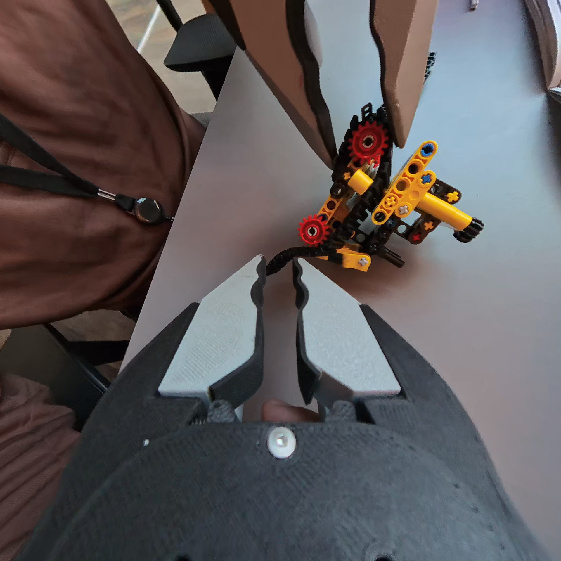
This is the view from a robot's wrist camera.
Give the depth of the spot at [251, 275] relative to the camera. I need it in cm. 11.3
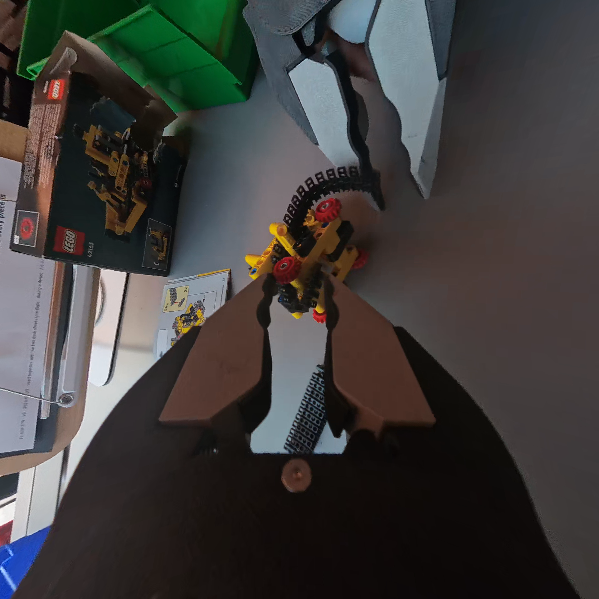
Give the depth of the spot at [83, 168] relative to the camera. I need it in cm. 20.7
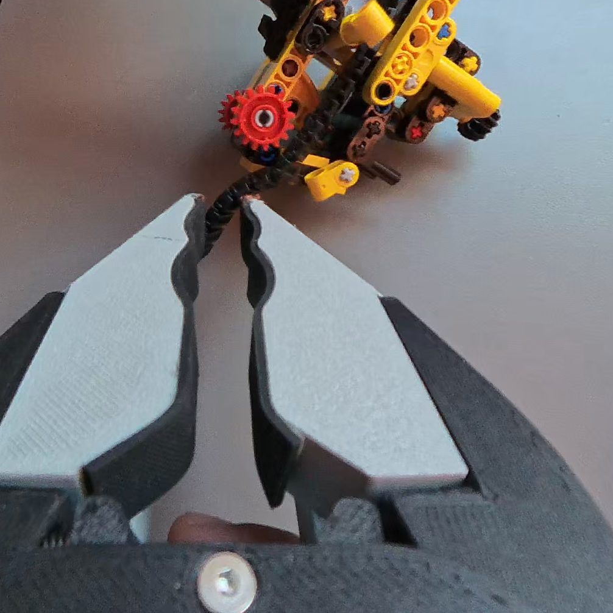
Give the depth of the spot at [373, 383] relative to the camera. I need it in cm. 8.2
